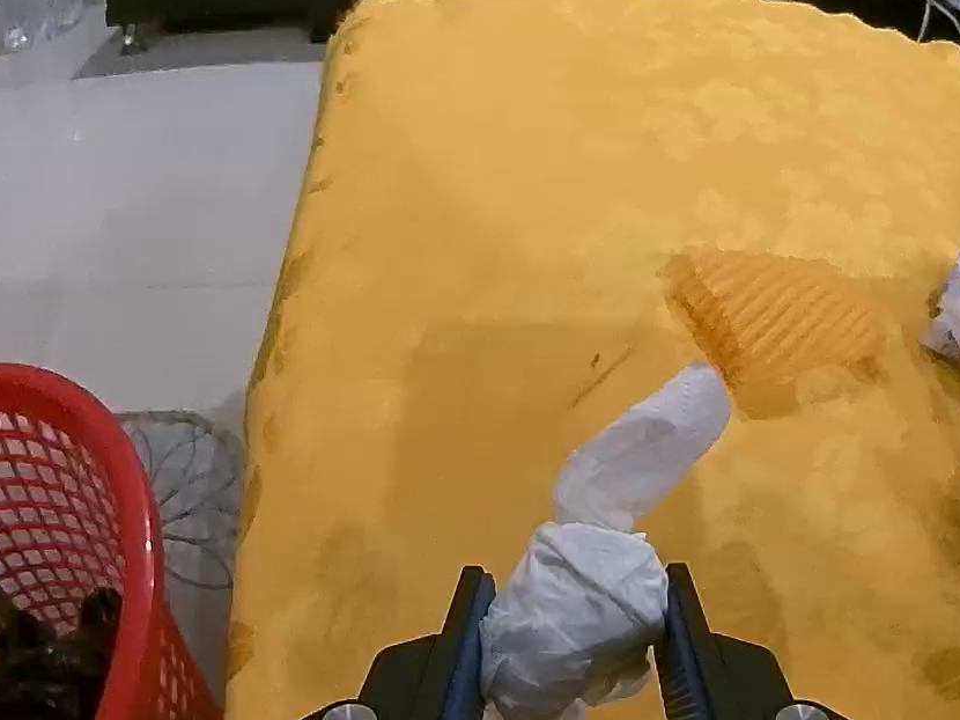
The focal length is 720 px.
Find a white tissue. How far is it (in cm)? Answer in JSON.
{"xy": [576, 619], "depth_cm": 10.0}
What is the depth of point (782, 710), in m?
0.076
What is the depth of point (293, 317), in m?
0.243
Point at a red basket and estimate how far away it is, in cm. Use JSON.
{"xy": [17, 457], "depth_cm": 20.9}
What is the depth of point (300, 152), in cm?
97.4
